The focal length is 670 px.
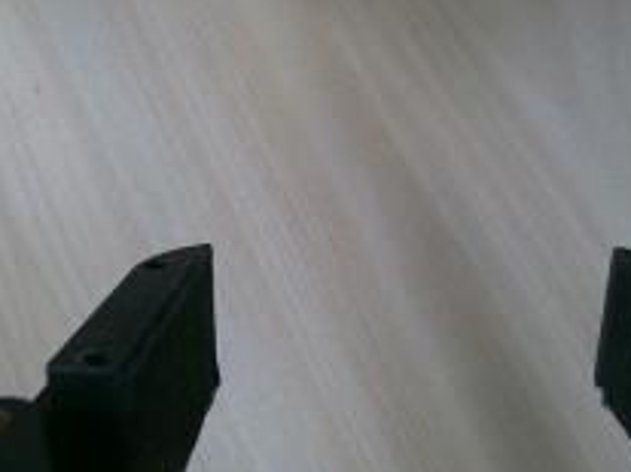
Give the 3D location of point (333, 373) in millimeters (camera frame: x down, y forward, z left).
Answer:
(41, 196, -6)

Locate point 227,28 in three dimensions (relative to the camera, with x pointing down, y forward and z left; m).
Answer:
(-0.065, 0.208, 0.027)

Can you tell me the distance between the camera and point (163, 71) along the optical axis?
209mm

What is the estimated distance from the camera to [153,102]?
20.9 cm

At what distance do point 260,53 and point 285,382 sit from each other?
10.1 cm

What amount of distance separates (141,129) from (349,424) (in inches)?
4.35

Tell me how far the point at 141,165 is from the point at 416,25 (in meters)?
0.095

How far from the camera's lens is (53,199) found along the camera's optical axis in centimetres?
21.1

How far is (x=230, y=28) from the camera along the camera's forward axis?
20.8 centimetres

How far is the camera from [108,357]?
7.2 centimetres

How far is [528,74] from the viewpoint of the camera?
19.6 centimetres

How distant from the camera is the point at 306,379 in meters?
0.197

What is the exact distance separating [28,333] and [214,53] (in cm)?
10.4

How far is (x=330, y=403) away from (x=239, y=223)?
6.0cm

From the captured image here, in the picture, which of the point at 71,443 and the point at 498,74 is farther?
the point at 498,74

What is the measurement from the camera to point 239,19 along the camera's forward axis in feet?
0.682

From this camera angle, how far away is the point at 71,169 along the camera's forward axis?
0.211 meters

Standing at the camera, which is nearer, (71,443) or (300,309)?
(71,443)

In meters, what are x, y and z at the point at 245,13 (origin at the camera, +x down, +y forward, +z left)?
(-0.069, 0.208, 0.022)

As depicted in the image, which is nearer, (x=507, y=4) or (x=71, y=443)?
(x=71, y=443)

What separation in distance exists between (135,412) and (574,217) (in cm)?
15.5
